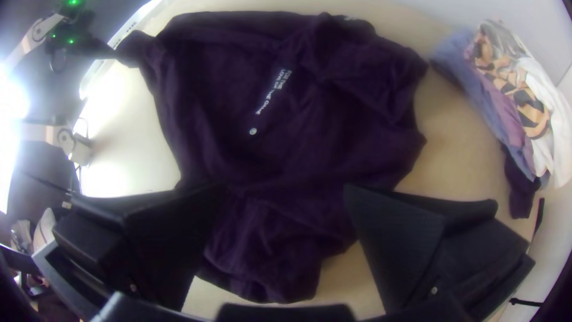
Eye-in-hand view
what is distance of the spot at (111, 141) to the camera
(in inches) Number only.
13.4
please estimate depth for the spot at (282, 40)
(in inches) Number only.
11.5
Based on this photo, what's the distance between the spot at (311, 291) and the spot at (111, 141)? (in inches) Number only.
18.9
